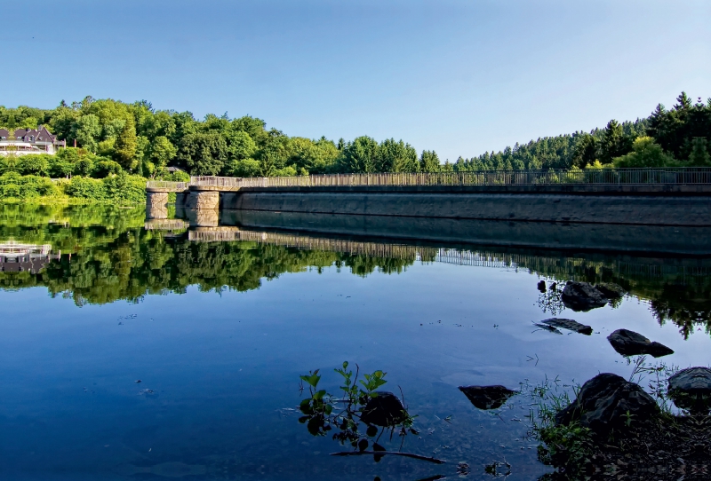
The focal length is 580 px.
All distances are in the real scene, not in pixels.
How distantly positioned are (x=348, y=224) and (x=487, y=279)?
23091 mm

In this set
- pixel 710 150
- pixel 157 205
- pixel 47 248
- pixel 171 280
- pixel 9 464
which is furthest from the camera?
pixel 157 205

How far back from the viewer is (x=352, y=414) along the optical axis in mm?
6852

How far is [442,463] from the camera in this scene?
574 centimetres

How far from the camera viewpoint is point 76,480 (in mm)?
5348

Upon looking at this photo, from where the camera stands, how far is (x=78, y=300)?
515 inches

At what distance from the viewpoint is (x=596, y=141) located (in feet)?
261

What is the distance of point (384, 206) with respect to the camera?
46500mm

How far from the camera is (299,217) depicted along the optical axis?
1884 inches

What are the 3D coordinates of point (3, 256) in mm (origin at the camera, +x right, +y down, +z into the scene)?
(-12075, 563, 19938)

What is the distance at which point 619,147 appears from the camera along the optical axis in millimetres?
69125

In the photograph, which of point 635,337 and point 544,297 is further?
point 544,297

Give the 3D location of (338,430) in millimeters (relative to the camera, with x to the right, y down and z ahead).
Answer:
(-193, 2126, 6488)

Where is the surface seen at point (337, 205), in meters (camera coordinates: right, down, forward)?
(-1.60, -3.08, 50.97)

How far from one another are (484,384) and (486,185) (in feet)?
108

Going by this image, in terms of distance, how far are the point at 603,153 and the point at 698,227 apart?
45.5m

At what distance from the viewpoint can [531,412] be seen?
6.95 m

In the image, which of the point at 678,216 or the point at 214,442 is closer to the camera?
the point at 214,442

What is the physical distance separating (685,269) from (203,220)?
119 ft

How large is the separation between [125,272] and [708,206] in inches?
1155

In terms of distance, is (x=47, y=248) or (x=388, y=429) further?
(x=47, y=248)

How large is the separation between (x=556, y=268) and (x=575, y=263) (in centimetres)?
146

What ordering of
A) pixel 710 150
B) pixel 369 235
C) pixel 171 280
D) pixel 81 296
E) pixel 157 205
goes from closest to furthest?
1. pixel 81 296
2. pixel 171 280
3. pixel 369 235
4. pixel 710 150
5. pixel 157 205
